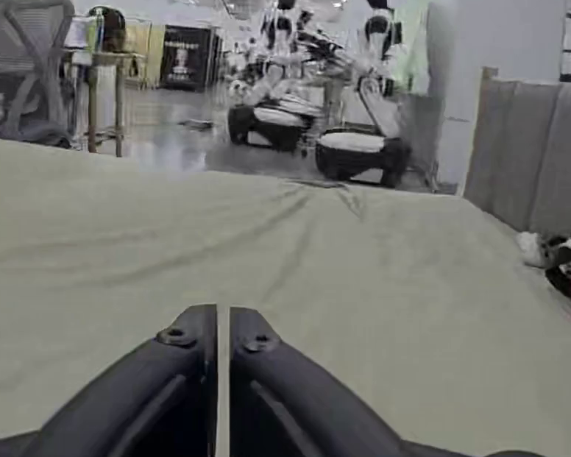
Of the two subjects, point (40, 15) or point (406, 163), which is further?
point (406, 163)

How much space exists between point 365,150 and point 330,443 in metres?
2.983

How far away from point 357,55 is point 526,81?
2113 mm

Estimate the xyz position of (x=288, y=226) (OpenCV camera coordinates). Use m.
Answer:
(0.007, -0.004, 0.801)

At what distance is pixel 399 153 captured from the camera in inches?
117.91

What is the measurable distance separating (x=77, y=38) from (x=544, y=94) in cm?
202.9

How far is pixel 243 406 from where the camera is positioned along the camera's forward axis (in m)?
0.085

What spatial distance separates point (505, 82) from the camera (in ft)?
3.135

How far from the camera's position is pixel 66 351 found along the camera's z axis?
369 millimetres

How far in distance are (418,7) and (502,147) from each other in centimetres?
309.9

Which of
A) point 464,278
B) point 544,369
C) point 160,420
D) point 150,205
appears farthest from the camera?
point 150,205

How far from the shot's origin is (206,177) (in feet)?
3.313

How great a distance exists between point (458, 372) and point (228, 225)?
0.465 meters

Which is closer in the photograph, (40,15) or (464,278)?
(464,278)

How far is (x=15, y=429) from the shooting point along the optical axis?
0.266 m

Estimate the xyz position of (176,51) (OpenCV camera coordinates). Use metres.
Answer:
(-2.019, -3.247, 7.098)

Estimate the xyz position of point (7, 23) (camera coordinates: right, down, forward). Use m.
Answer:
(-0.864, -0.601, 0.990)

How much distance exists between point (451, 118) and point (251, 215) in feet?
8.778

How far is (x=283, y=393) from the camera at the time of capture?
77 millimetres

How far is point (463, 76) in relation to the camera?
9.431 ft

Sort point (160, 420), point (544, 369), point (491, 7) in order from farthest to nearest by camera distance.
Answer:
point (491, 7), point (544, 369), point (160, 420)

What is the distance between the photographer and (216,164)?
313.6cm
